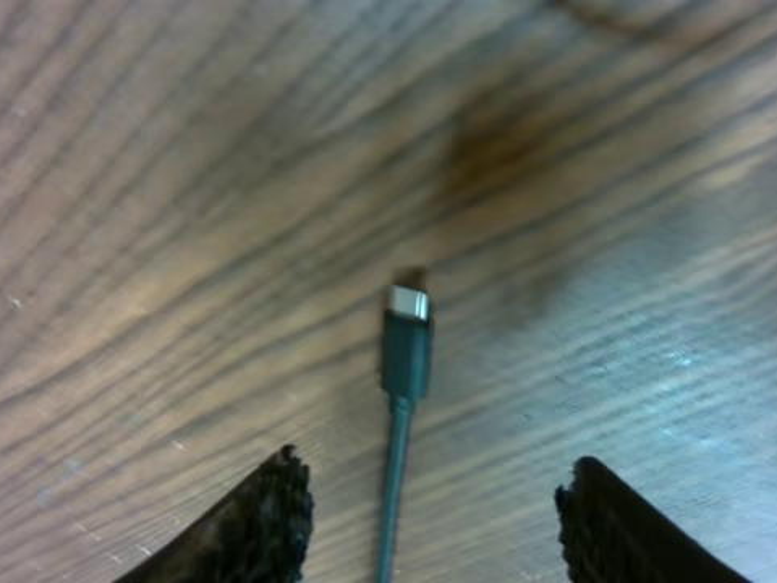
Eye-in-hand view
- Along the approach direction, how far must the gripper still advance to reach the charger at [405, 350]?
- ~36 millimetres
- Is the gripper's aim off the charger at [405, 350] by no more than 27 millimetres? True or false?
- true
